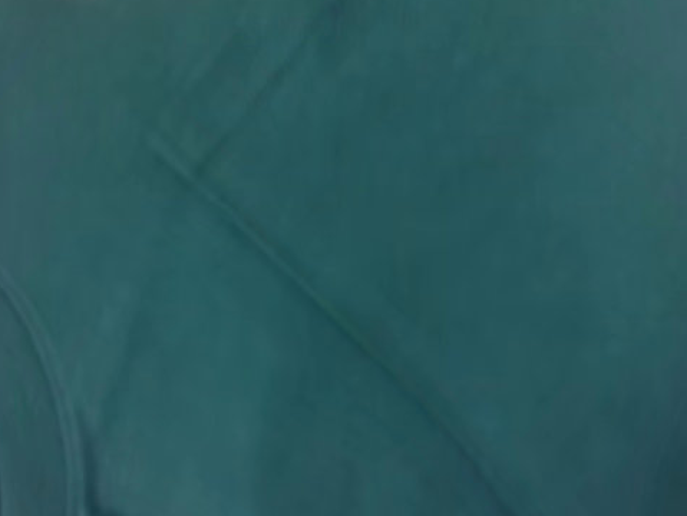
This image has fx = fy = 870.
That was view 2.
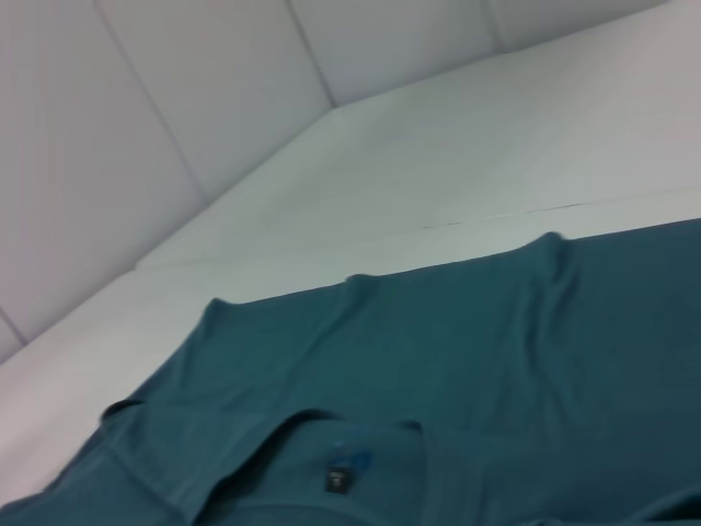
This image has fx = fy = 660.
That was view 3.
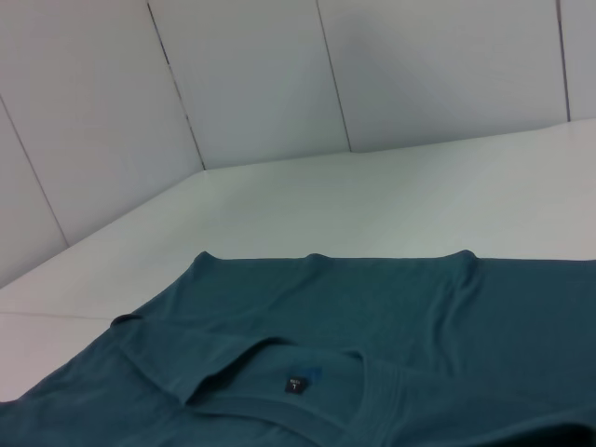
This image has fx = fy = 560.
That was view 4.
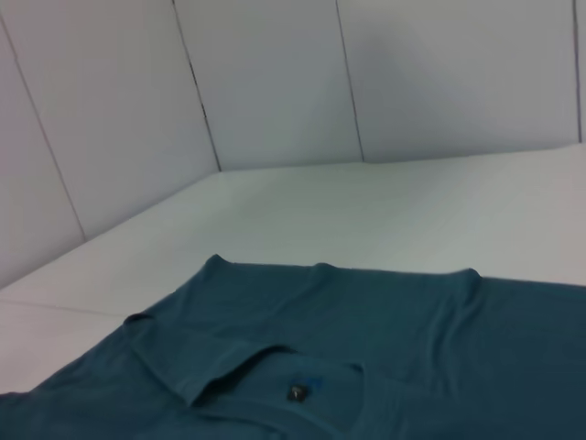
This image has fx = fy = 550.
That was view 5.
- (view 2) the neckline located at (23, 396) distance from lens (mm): 255
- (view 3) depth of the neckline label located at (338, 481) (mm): 400
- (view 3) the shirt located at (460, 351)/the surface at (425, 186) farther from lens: surface at (425, 186)
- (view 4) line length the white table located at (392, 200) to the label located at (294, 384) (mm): 410
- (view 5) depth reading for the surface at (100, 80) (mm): 1072
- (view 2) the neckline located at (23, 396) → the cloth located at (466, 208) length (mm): 140
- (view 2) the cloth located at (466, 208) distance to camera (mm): 220
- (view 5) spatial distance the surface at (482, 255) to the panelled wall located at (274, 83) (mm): 664
